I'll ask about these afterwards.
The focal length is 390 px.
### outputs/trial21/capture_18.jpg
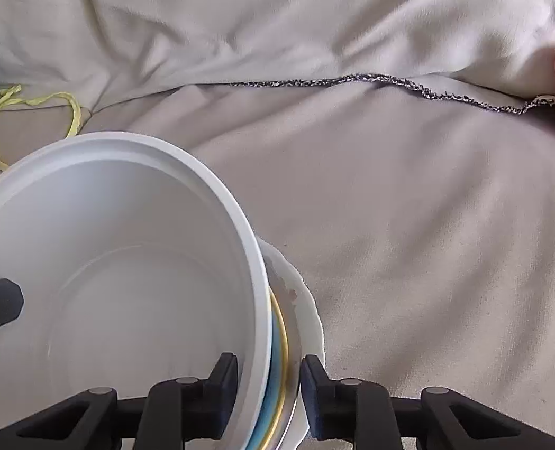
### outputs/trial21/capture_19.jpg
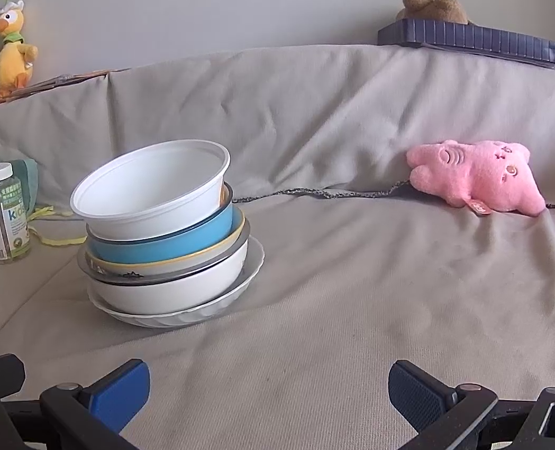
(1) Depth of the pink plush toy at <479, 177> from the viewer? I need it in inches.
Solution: 23.2
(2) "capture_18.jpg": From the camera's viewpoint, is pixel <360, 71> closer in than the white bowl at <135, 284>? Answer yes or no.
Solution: No.
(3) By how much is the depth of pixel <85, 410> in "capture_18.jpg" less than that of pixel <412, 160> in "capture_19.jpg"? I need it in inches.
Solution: 23.1
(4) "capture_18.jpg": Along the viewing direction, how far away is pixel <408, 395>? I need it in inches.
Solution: 8.4
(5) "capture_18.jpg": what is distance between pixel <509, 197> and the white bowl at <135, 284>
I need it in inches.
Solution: 11.5
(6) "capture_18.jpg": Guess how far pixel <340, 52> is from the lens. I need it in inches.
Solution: 15.8
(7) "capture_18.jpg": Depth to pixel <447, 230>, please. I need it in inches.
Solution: 11.0
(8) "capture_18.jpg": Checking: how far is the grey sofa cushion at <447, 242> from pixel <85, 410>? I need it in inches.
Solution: 10.3
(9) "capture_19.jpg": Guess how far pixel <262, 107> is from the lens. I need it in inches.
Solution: 27.2
